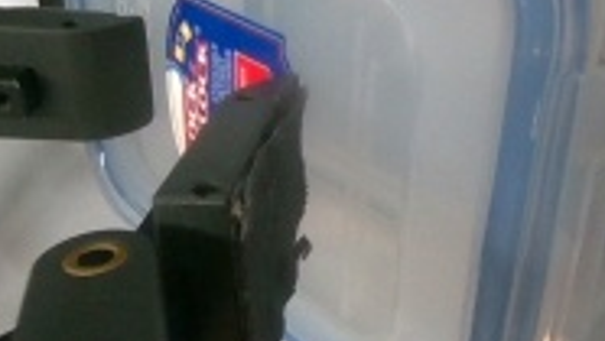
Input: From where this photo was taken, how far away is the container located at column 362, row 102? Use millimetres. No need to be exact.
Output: 85 mm.
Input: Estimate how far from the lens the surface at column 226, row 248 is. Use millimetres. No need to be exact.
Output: 70 mm.
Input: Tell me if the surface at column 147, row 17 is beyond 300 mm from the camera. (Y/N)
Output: N.
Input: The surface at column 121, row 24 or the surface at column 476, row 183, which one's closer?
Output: The surface at column 476, row 183.
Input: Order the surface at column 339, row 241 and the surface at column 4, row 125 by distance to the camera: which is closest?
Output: The surface at column 339, row 241.
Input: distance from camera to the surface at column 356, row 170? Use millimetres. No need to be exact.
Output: 89 mm.
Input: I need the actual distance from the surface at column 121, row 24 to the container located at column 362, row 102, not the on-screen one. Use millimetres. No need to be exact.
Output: 57 mm.
